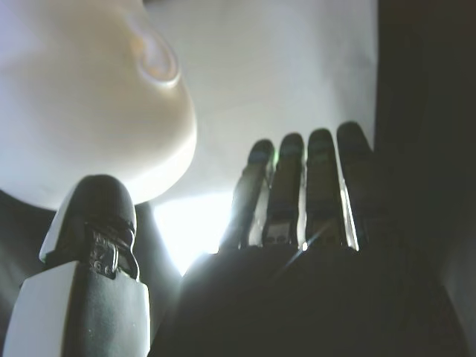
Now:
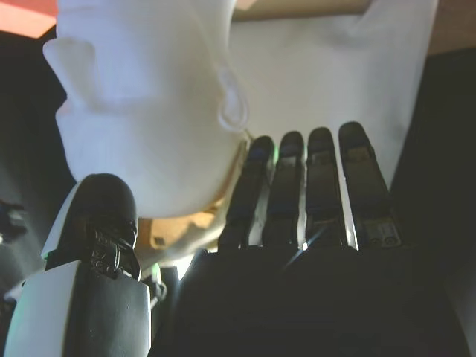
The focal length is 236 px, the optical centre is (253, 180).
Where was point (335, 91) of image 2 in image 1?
[290, 47]
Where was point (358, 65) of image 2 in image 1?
[307, 13]
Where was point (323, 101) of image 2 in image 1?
[282, 60]
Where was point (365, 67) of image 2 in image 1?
[316, 13]
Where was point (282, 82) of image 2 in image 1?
[234, 51]
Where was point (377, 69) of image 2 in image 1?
[328, 13]
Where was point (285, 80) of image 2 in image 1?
[236, 48]
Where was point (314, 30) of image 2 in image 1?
out of view
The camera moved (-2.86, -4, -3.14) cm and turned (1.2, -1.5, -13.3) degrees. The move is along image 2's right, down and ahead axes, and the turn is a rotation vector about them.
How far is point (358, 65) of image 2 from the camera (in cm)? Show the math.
In image 1: (307, 13)
Lens distortion: too large to triangulate
Depth by eye ≈ 46.7 cm
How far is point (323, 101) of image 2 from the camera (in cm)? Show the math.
In image 1: (282, 60)
Lens distortion: small
Corrected for the turn = (282, 60) rotated by (-1.2, 1.5, 13.3) degrees = (314, 76)
Parallax in y = 76 - 101 = -25 px
Pixels from centre = 76 - 180 = -104 px
Depth = (focal length · move down - pixels from centre · move ahead) / parallax = (236 · (-4) - (-104) · (-3.14)) / (-25) = (-944 - 326.56) / (-25) = -1270.56 / (-25) = 50.8 cm
